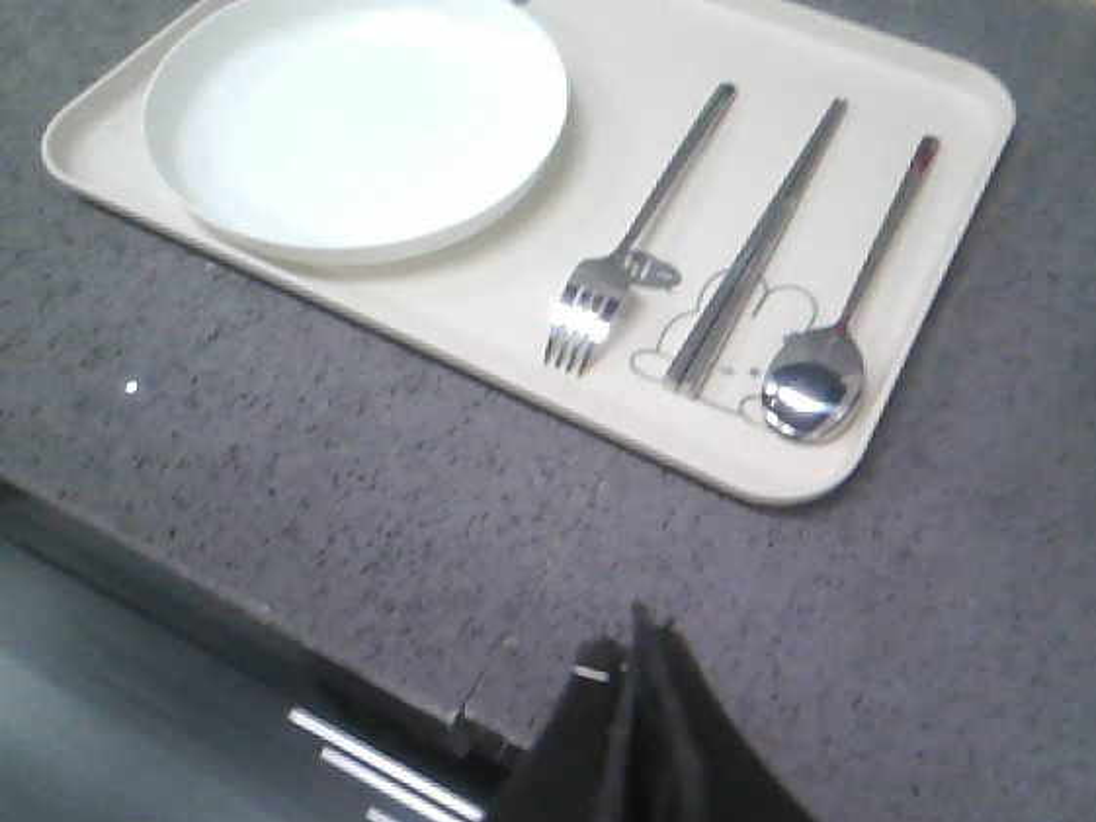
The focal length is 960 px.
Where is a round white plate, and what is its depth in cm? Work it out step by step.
Pixel: (333, 131)
Edges: (145, 131), (559, 131)
Span in the image = 559 − 145 = 414 px
Physical span ≈ 17.9 cm
Depth = focal length × physical span ÷ span in the image = 960 × 17.9 ÷ 414 = 41.5 cm
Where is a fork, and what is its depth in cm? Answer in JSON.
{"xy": [592, 297], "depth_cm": 38.1}
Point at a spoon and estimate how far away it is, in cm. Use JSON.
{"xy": [813, 379], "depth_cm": 36.5}
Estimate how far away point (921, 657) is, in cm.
31.8
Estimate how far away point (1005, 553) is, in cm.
34.0
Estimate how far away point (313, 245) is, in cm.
38.1
